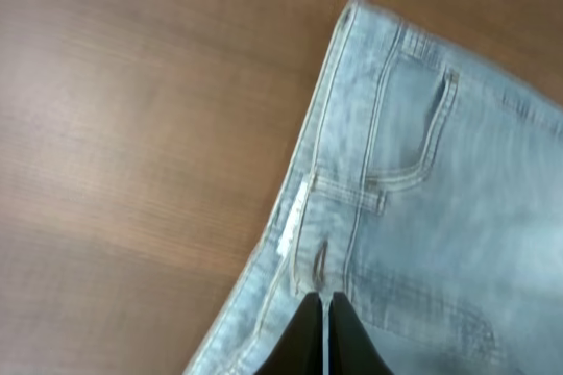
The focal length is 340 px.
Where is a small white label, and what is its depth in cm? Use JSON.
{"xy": [285, 241], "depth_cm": 22.4}
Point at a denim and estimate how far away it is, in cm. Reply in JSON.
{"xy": [466, 213], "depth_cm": 26.2}
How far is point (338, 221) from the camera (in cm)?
23.2
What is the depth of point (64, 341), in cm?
18.7
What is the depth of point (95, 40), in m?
0.200
